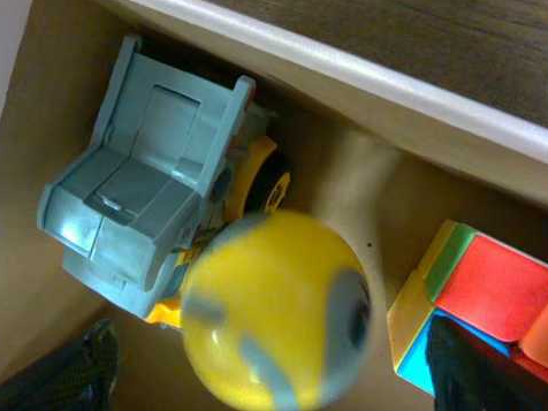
Measured in 3D, the distance from the spot at pixel (263,240) to the spot at pixel (371,226) is 0.077 m.
A string stretched from the spot at pixel (264,20) to the spot at pixel (128,219) would measure 0.117 m.
The depth of the spot at pixel (292,294) is 0.095 m.
